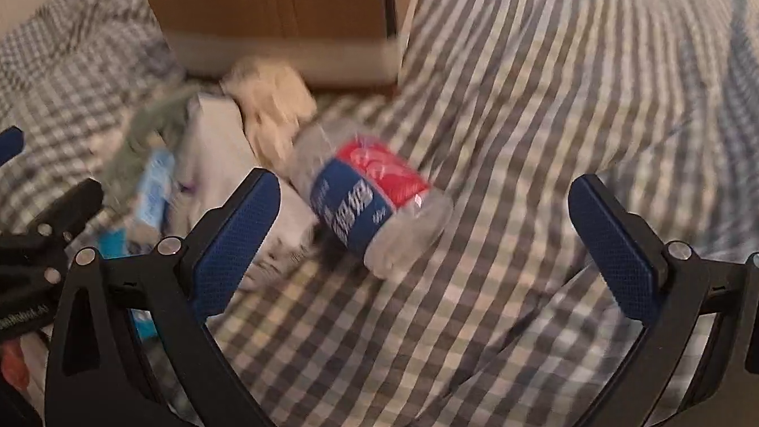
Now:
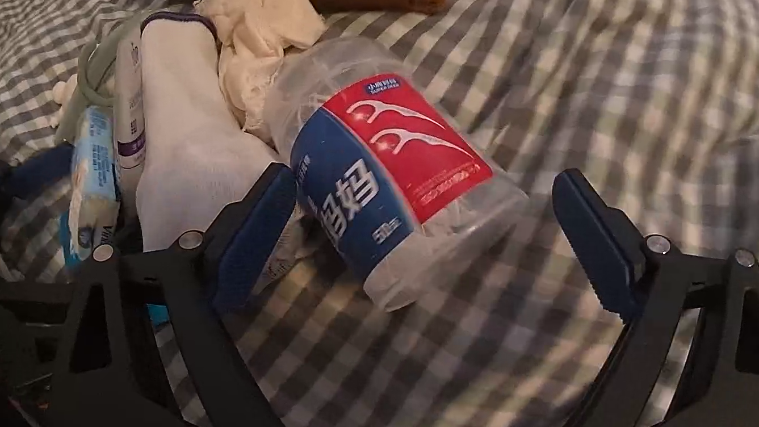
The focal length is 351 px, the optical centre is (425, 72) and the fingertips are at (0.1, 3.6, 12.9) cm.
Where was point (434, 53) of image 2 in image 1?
[392, 124]
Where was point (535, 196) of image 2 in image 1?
[457, 209]
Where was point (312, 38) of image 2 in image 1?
[311, 114]
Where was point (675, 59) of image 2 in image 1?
[554, 118]
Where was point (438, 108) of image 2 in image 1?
[394, 155]
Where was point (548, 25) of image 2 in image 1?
[466, 103]
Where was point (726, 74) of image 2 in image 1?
[597, 124]
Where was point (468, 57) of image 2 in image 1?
[413, 126]
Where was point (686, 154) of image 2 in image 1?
[565, 178]
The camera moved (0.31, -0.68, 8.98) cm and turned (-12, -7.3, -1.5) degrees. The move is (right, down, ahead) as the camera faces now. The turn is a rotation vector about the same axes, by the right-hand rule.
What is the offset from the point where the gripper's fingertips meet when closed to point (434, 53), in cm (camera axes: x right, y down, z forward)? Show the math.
In image 1: (392, 124)
Lens distortion: small
Without the rotation = (392, 124) rotated by (12, 7.3, 1.5) degrees = (437, 50)
Disparity in x = 437 − 434 = 3 px, too small to triangulate
Depth ≈ 16.9 cm
Right of the camera = (x − centre x) × depth ÷ focal length = (434 − 425) × 16.9 ÷ 351 = 0.4 cm
Down from the camera = (y − centre y) × depth ÷ focal length = (53 − 72) × 16.9 ÷ 351 = -0.9 cm
From the fingertips = (right, down, depth) − fingertips = (0.4, -0.9, 16.9) − (0.1, 3.6, 12.9) = (0.3, -4.5, 4.0) cm
Between the fingers? no
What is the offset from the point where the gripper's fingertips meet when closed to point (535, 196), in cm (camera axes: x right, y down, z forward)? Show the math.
In image 1: (457, 209)
Lens distortion: small
Without the rotation = (457, 209) rotated by (12, 7.3, 1.5) degrees = (497, 133)
Disparity in y = 133 − 196 = -63 px
Pixels from centre = 133 − 72 = 61 px
Depth = (focal length × move down − pixels from centre × move ahead) ÷ disparity = (351 × (-0.68) − 61 × 8.98) ÷ (-63) = (-238.68 − 547.78) ÷ (-63) = -786.46 ÷ (-63) = 12.5 cm
Right of the camera ≈ 4.2 cm
Down from the camera ≈ 4.8 cm
From the fingertips = (right, down, depth) − fingertips = (4.2, 4.8, 12.5) − (0.1, 3.6, 12.9) = (4.1, 1.2, -0.4) cm
Between the fingers? maybe
